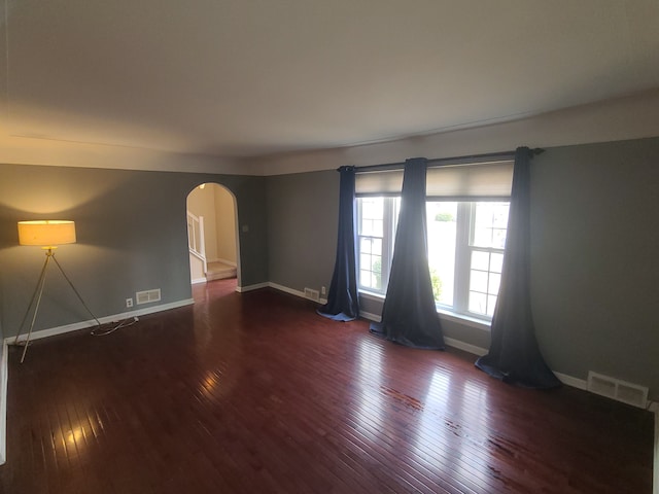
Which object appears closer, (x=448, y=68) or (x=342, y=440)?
(x=448, y=68)

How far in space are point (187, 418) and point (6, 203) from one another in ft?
11.3

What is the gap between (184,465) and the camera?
206 centimetres

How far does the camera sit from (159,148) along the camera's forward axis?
176 inches

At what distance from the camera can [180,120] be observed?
2893 mm

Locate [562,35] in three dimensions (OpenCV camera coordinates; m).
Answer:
(1.08, -0.98, 1.43)

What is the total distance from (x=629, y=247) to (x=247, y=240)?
5.39 meters

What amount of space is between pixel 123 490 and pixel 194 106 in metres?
2.67

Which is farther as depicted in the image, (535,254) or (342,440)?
(535,254)

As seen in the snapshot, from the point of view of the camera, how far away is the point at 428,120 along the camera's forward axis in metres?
2.99

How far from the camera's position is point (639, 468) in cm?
203

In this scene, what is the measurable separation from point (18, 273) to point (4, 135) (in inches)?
63.4

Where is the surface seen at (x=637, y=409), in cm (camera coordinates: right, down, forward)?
(256, 134, 256)

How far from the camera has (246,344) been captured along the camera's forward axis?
12.6 feet

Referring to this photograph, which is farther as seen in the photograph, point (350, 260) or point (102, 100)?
point (350, 260)

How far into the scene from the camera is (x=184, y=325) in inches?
174

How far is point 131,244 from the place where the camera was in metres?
4.60

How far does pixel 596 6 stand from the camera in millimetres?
1221

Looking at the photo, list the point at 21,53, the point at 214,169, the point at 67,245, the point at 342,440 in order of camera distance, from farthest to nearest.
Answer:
the point at 214,169 → the point at 67,245 → the point at 342,440 → the point at 21,53

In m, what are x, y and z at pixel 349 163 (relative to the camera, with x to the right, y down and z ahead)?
(0.30, -1.24, 4.58)

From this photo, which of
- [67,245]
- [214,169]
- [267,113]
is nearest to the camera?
[267,113]

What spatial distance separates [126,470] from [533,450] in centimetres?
278

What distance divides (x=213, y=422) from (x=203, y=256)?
5.02 meters
